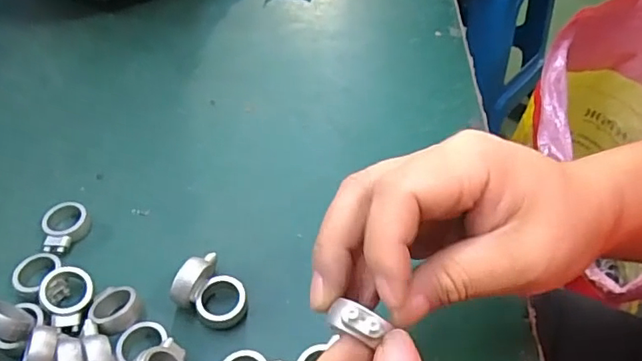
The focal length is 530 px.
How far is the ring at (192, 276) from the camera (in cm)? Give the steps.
Edge pixels: (214, 252), (178, 305)
Real size ≈ 3.4 cm
Apparent size = √((214 - 178)² + (305 - 252)²) = 64 px
Depth = focal length · real size / apparent size = 530 · 3.4 / 64 = 28.2 cm
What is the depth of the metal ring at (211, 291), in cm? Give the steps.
Edge pixels: (221, 275), (221, 330)
Real size ≈ 2.9 cm
Apparent size = 330 - 275 = 55 px
Depth = focal length · real size / apparent size = 530 · 2.9 / 55 = 27.9 cm
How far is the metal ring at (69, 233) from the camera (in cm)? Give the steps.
Edge pixels: (64, 201), (64, 254)
Real size ≈ 3.1 cm
Apparent size = 254 - 201 = 53 px
Depth = focal length · real size / apparent size = 530 · 3.1 / 53 = 31.0 cm
